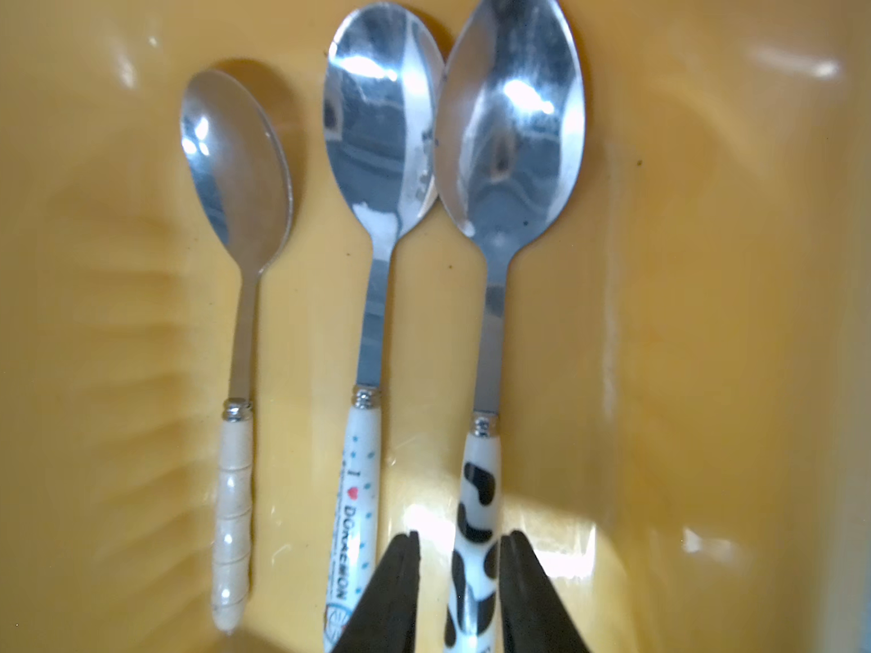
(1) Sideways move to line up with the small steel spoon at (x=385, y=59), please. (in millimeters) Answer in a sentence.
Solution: Lining my fingers up with the small steel spoon at (x=385, y=59) takes a sideways move of 19 millimeters to the left.
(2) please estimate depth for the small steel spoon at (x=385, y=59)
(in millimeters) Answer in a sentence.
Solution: The distance between the lens and the small steel spoon at (x=385, y=59) is 92 millimeters.
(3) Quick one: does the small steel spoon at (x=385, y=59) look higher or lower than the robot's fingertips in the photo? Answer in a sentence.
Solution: In the photo, the small steel spoon at (x=385, y=59) appears higher than the robot's fingertips.
